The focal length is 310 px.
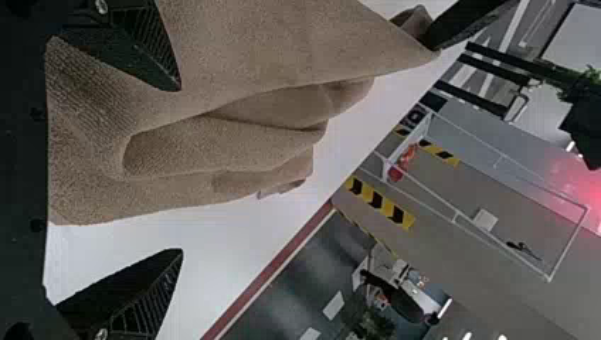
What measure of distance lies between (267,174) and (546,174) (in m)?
2.562

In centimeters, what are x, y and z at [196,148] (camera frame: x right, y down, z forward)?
(-10.2, -1.9, 28.9)

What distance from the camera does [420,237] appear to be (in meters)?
2.158

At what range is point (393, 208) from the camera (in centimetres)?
226.8

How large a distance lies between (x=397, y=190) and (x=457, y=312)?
33.208 feet

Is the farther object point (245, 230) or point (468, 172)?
point (468, 172)

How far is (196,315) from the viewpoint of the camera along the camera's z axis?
0.511m

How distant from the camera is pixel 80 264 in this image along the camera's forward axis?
0.289m

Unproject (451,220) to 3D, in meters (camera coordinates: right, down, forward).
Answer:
(0.956, 0.337, 2.002)

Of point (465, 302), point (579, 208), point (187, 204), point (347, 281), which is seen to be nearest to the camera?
point (187, 204)

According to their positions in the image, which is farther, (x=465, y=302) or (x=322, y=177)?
(x=465, y=302)

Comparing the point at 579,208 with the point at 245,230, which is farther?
the point at 579,208

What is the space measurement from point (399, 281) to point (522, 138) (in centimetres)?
883.5

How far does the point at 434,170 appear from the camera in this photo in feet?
7.776

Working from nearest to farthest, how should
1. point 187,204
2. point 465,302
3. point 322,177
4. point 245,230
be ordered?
point 187,204
point 245,230
point 322,177
point 465,302

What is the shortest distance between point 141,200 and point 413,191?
2223 mm

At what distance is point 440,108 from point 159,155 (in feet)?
9.377

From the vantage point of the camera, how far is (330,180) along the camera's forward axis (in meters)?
0.636

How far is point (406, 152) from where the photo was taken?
2.228m

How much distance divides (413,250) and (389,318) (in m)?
12.348

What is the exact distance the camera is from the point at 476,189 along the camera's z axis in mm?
2240

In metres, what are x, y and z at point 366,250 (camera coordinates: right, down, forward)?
(1.246, 1.656, 6.255)

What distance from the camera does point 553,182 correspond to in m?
2.168
